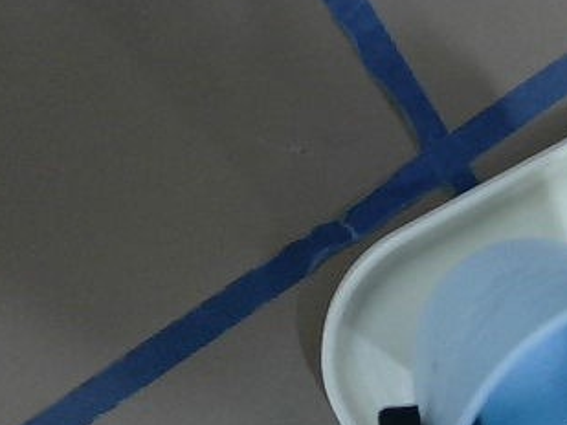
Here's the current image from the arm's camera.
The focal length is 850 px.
Has point 202,44 got more than 90 mm of space between it and the camera?
[A] Yes
[B] No
A

In this picture, how far from the camera is point 180,272?
[A] 220 mm
[B] 46 mm
[C] 78 mm
[D] 131 mm
A

Point 193,268: more than 500 mm from the lens or not?
[A] No
[B] Yes
A

Would you say point 461,167 lies more than 470 mm from where the camera is?
[A] No
[B] Yes
A

Let me know the depth of point 211,275.
[A] 344 mm
[B] 221 mm
[C] 143 mm
B

How far off is point 136,112 from whoever took this picture?
[A] 211 mm
[B] 103 mm
A

